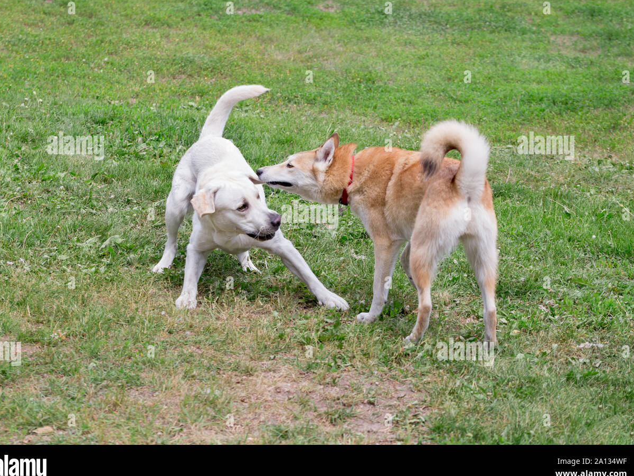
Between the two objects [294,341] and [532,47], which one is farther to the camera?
[532,47]

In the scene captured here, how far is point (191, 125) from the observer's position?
29.1 feet

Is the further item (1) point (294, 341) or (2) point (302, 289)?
(2) point (302, 289)

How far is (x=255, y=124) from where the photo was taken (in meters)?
9.46

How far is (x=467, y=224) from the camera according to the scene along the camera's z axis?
4.51 meters

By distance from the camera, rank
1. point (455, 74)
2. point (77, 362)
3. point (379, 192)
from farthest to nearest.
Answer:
point (455, 74)
point (379, 192)
point (77, 362)

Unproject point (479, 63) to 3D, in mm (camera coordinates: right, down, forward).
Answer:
(3926, -4221, 15219)

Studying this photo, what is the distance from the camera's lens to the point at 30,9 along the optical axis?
653 inches

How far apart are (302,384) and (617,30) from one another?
17269mm

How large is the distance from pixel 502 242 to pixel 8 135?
6.34 metres

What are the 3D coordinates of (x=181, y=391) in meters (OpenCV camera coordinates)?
(-0.87, 0.99, 4.04)

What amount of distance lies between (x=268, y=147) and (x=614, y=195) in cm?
460

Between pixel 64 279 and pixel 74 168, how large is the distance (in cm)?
251

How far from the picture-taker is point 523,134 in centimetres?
1083

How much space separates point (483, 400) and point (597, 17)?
1811 cm

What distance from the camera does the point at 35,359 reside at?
4.34 metres

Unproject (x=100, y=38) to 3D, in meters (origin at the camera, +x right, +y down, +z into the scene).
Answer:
(-5.16, -4.74, 14.87)

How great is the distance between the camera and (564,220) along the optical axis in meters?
7.14

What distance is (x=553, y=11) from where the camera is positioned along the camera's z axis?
19286mm

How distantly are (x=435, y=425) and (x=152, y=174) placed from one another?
16.6 ft

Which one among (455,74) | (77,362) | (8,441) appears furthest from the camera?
(455,74)

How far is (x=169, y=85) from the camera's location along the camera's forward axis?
12224 millimetres

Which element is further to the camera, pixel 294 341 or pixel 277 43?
pixel 277 43
